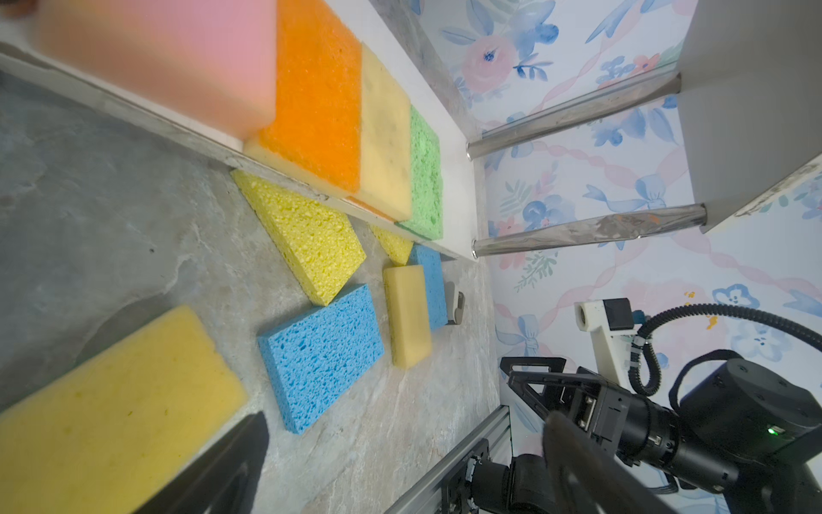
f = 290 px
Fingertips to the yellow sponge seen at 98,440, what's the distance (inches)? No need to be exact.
6 inches.
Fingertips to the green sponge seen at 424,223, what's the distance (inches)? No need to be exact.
8 inches.
